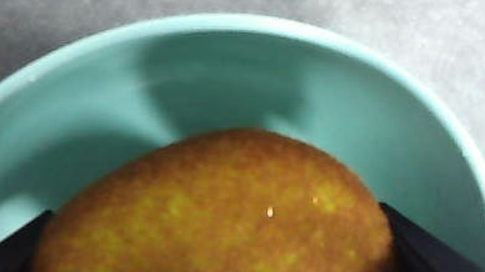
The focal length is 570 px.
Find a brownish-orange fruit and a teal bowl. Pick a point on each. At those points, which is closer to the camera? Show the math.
Brownish-orange fruit: pixel (229, 258), depth ~ 8.4 cm
Teal bowl: pixel (135, 87), depth ~ 13.9 cm
Compare the depths: 8.4 < 13.9
Answer: brownish-orange fruit
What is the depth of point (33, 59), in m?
0.145
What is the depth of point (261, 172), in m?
0.093
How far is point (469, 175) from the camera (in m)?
0.115
